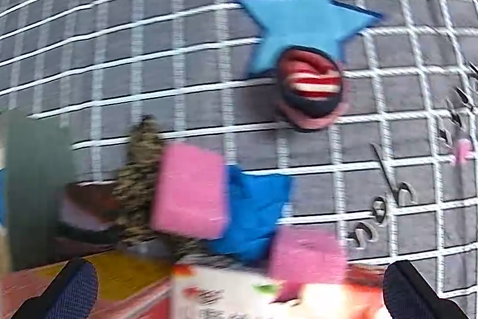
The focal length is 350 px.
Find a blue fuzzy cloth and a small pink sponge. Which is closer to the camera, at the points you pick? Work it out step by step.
Blue fuzzy cloth: pixel (258, 199), depth ~ 24.2 cm
Small pink sponge: pixel (193, 189), depth ~ 21.2 cm
Compare the depths: 21.2 < 24.2
Closer to the camera: small pink sponge
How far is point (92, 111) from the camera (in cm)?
30.5
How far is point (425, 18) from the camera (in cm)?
25.9
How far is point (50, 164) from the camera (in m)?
0.284
